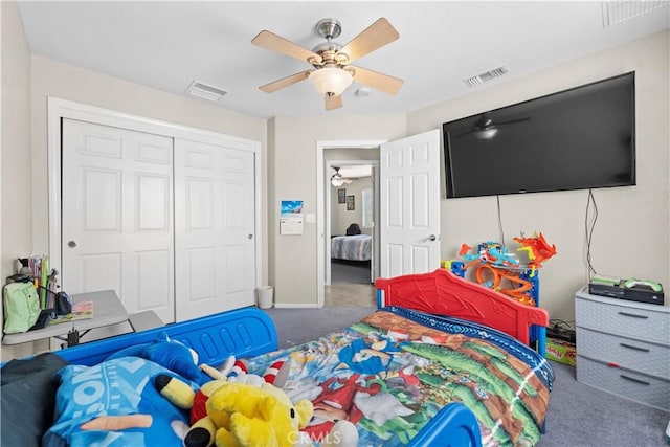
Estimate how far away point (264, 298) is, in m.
3.773
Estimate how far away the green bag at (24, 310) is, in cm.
142.6
